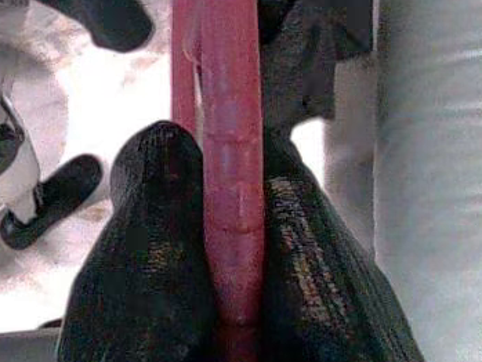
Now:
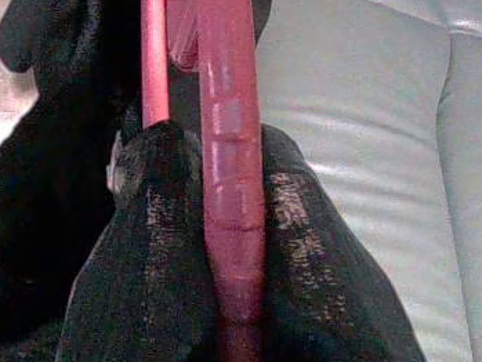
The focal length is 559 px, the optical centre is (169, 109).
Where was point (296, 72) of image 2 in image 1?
out of view
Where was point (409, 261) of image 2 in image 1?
out of view
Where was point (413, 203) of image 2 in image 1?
out of view
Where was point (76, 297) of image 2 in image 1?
on the gripper
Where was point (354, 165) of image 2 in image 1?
out of view
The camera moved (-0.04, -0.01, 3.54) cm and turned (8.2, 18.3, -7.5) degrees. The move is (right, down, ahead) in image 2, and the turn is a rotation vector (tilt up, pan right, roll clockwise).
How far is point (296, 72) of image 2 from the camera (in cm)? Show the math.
In image 1: out of view, so can't triangulate
Depth ≈ 48.2 cm
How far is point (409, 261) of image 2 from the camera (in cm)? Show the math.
In image 1: out of view, so can't triangulate
Depth ≈ 41.0 cm
